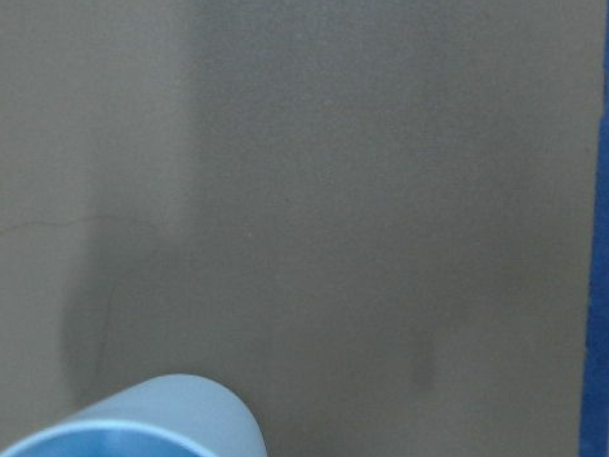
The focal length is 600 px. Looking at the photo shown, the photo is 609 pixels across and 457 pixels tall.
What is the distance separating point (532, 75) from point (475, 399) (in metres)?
0.11

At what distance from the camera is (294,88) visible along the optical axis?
0.674 feet

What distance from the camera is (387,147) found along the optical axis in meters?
0.21

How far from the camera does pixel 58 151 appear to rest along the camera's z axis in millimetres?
204

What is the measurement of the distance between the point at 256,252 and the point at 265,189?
0.02 meters

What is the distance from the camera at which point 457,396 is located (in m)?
0.21

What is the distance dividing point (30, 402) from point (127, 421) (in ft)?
0.32

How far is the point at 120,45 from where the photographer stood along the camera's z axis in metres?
0.20

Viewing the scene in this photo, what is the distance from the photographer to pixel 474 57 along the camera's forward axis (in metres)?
0.21

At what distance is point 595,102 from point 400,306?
95 mm

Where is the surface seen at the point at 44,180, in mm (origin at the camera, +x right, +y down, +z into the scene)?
(-90, -17, 203)

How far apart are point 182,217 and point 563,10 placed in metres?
0.15

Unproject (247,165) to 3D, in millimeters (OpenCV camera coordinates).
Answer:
(-20, -22, 205)

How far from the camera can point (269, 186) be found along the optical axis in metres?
0.20

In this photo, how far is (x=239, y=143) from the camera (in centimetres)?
20.5

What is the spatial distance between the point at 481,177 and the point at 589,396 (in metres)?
0.08

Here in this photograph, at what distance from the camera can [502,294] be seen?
0.21 m

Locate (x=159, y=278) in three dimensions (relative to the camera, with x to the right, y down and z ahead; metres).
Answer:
(-0.050, 0.017, 0.204)
